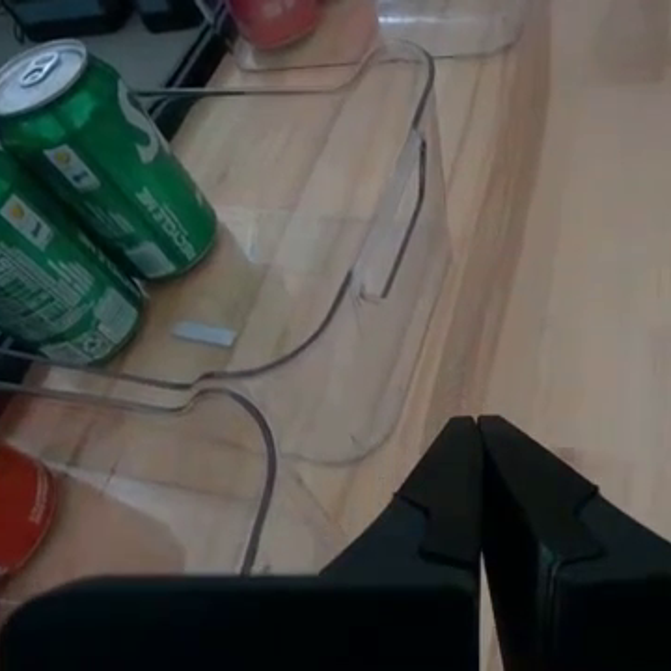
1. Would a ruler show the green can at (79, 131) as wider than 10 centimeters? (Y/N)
N
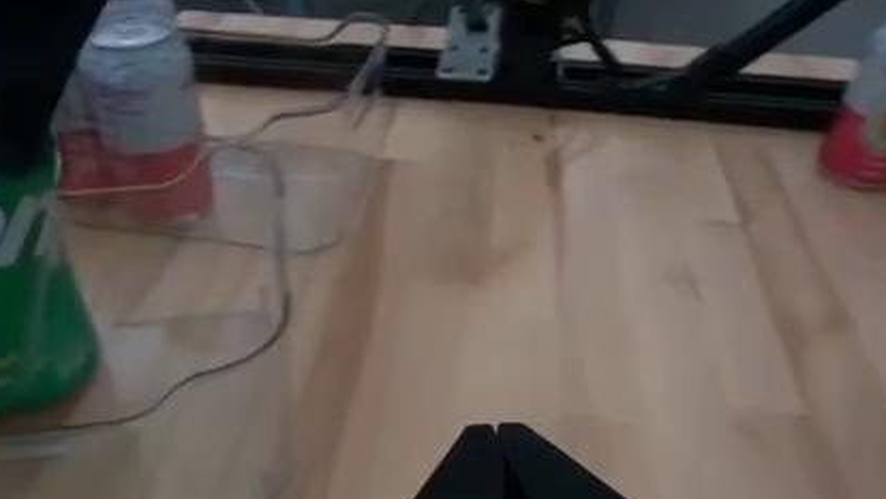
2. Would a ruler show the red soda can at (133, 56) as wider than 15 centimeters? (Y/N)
N
